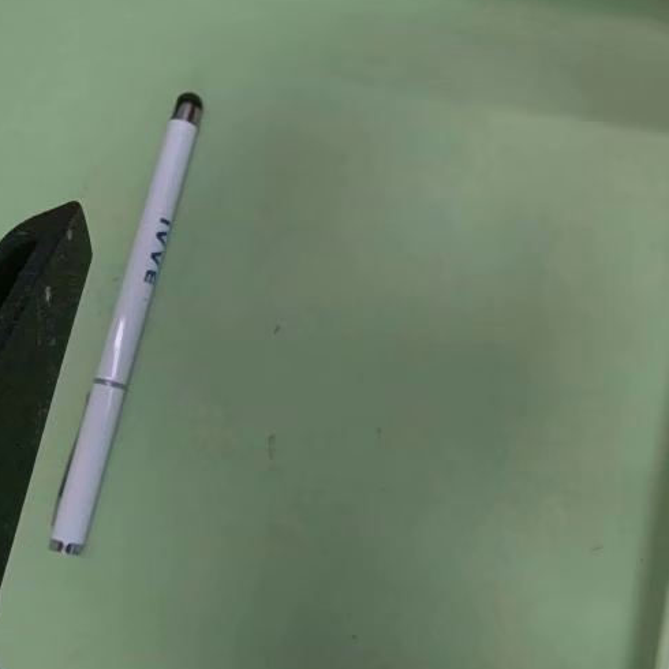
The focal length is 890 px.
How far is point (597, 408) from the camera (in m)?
0.24
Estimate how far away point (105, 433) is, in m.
0.25
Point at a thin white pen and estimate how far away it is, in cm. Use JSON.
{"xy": [130, 317], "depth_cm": 26.2}
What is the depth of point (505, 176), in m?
0.27
